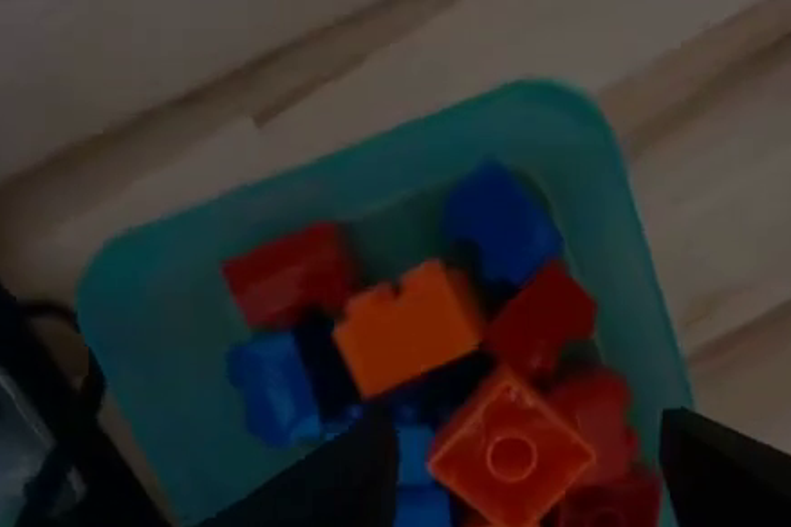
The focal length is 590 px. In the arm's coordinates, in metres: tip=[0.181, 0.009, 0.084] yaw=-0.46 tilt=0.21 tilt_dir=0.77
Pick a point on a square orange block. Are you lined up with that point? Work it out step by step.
Square orange block: pixel (511, 453)
Where the gripper would land: (513, 383)
Offset right in the image ≈ 0.000 m
Offset up in the image ≈ -0.018 m
Image right, in the arm's axes = (cos(yaw), sin(yaw)) = (cos(-0.46), sin(-0.46)) = (0.896, -0.444)
Image up, in the arm's axes = (-sin(yaw), cos(yaw)) = (0.444, 0.896)
Move = offset right · image right + offset up · image up = 0.000 · (0.896, -0.444) + (-0.018) · (0.444, 0.896) = (-0.008, -0.016) m
Target = tip + move = (0.181, 0.009) + (-0.008, -0.016) = (0.173, -0.007) m
Distance to move = √((-0.008)² + (-0.016)²) = 0.018 m
Lined up (within 0.02 m)? 0.018 < 0.02, so yes
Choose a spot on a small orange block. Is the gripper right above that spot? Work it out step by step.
Small orange block: pixel (409, 331)
Where the gripper would land: (513, 383)
Offset right in the image ≈ -0.026 m
Offset up in the image ≈ 0.014 m
Image right, in the arm's axes = (cos(yaw), sin(yaw)) = (cos(-0.46), sin(-0.46)) = (0.896, -0.444)
Image up, in the arm's axes = (-sin(yaw), cos(yaw)) = (0.444, 0.896)
Move = offset right · image right + offset up · image up = -0.026 · (0.896, -0.444) + 0.014 · (0.444, 0.896) = (-0.017, 0.024) m
Target = tip + move = (0.181, 0.009) + (-0.017, 0.024) = (0.164, 0.033) m
Distance to move = √((-0.017)² + 0.024²) = 0.029 m
Lined up (within 0.02 m)? 0.029 ≥ 0.02, so no
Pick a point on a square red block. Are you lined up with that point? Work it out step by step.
Square red block: pixel (609, 513)
Where the gripper would land: (513, 383)
Offset right in the image ≈ 0.034 m
Offset up in the image ≈ -0.050 m
Image right, in the arm's axes = (cos(yaw), sin(yaw)) = (cos(-0.46), sin(-0.46)) = (0.896, -0.444)
Image up, in the arm's axes = (-sin(yaw), cos(yaw)) = (0.444, 0.896)
Move = offset right · image right + offset up · image up = 0.034 · (0.896, -0.444) + (-0.050) · (0.444, 0.896) = (0.008, -0.060) m
Target = tip + move = (0.181, 0.009) + (0.008, -0.060) = (0.189, -0.051) m
Distance to move = √(0.008² + (-0.060)²) = 0.061 m
Lined up (within 0.02 m)? 0.061 ≥ 0.02, so no
